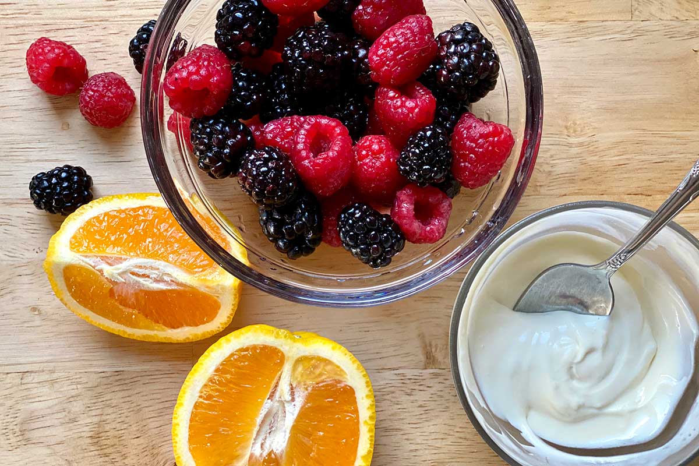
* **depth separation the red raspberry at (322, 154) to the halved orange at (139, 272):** 2.1 inches
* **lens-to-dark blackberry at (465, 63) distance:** 11.9 inches
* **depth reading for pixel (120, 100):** 13.7 inches
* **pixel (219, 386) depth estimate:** 13.6 inches
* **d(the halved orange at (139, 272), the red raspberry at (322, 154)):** 3.8 inches
